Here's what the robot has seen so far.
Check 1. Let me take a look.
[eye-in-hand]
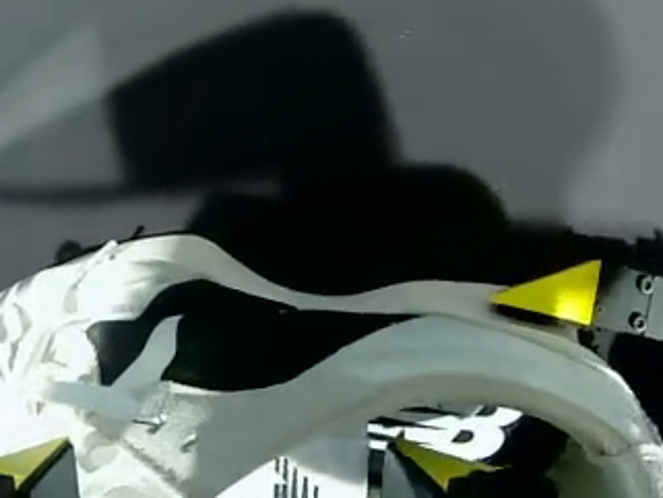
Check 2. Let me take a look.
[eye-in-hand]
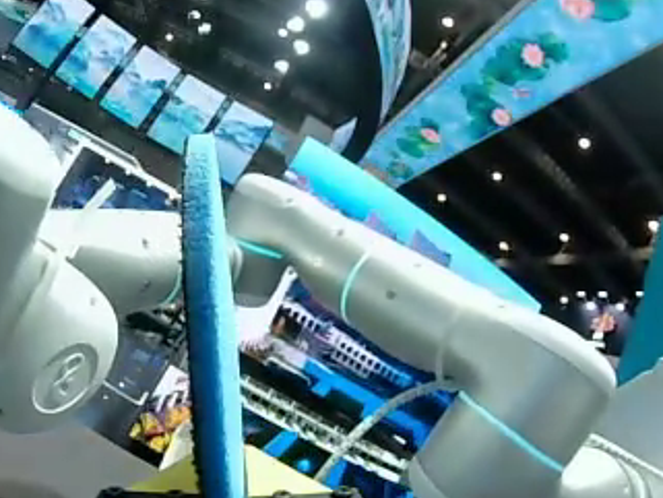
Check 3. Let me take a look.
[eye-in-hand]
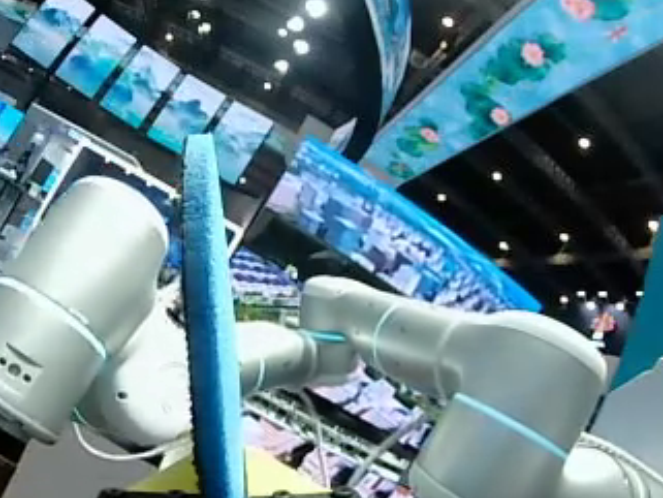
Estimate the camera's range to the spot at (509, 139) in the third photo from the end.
From where the picture was taken, the spot at (509, 139) in the third photo from the end is about 6.4 inches away.
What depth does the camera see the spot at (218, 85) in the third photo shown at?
Along the camera's viewing axis, the spot at (218, 85) in the third photo shown is 250.8 inches out.
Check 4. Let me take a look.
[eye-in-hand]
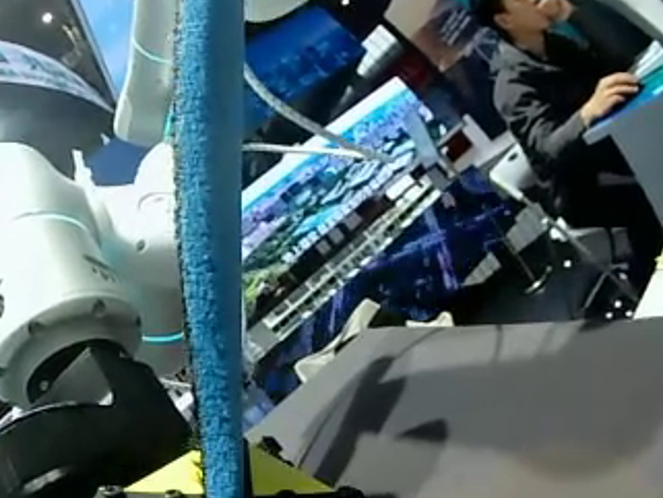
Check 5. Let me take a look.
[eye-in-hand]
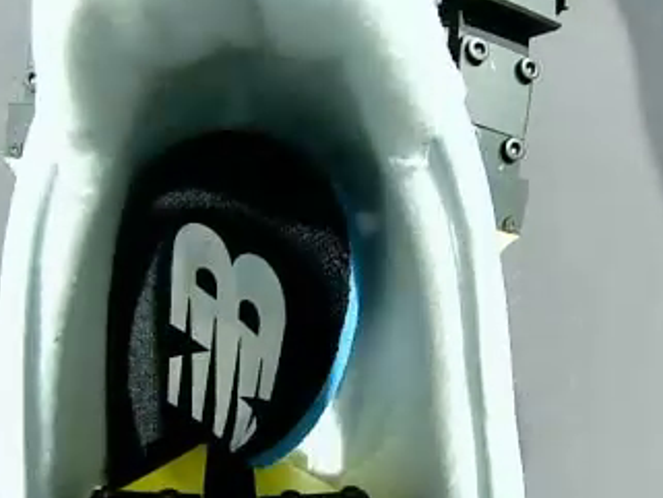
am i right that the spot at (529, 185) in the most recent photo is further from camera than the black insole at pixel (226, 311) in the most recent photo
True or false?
true
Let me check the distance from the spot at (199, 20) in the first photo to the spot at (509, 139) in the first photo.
Straight-line distance, the spot at (199, 20) in the first photo to the spot at (509, 139) in the first photo: 5.6 inches.
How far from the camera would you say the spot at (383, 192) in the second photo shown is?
The camera's distance to the spot at (383, 192) in the second photo shown comes out to 94.8 inches.
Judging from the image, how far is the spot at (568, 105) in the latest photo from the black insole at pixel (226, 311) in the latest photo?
In the real scene, the spot at (568, 105) in the latest photo and the black insole at pixel (226, 311) in the latest photo are separated by 7.3 inches, point to point.
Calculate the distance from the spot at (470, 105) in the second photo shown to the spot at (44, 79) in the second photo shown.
The segment joining the spot at (470, 105) in the second photo shown and the spot at (44, 79) in the second photo shown has a length of 235.4 inches.
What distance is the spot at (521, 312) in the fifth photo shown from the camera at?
The spot at (521, 312) in the fifth photo shown lies at roughly 6.2 inches from the camera.
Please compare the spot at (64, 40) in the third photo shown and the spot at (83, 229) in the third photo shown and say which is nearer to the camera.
Out of the spot at (64, 40) in the third photo shown and the spot at (83, 229) in the third photo shown, closest to the camera is the spot at (83, 229) in the third photo shown.
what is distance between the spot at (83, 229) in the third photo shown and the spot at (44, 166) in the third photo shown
distance from the spot at (83, 229) in the third photo shown to the spot at (44, 166) in the third photo shown is roughly 256.0 inches
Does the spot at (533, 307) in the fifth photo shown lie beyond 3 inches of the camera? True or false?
true
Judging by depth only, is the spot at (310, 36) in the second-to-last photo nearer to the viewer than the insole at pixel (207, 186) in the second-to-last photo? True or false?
false
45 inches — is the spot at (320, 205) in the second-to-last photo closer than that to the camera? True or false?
false
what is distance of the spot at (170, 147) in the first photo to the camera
Seen from the camera, the spot at (170, 147) in the first photo lies at a depth of 7.1 inches.
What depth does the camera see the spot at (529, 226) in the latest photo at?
The range from the camera to the spot at (529, 226) in the latest photo is 6.5 inches.
